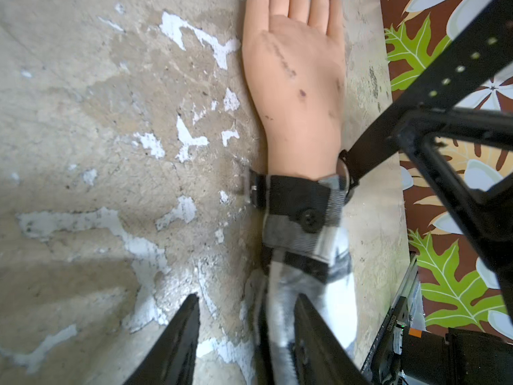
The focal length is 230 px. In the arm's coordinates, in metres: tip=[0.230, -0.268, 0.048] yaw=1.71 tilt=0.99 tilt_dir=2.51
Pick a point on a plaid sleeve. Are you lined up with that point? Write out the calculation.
Plaid sleeve: at (307, 256)
Where the gripper would land if lowered straight down: (196, 289)
Error right in the image: about 0.050 m
Error up in the image: about 0.015 m
Image right, in the arm's axes = (cos(yaw), sin(yaw)) = (cos(1.71), sin(1.71)) = (-0.139, 0.990)
Image up, in the arm's axes = (-sin(yaw), cos(yaw)) = (-0.990, -0.139)
Move = error right * image right + error up * image up = 0.050 * (-0.139, 0.990) + 0.015 * (-0.990, -0.139) = (-0.022, 0.047) m
Target = tip + move = (0.230, -0.268) + (-0.022, 0.047) = (0.208, -0.221) m
Length of the move = sqrt((-0.022)^2 + 0.047^2) = 0.052 m
Lined up (within 0.02 m)? 0.052 >= 0.02, so no
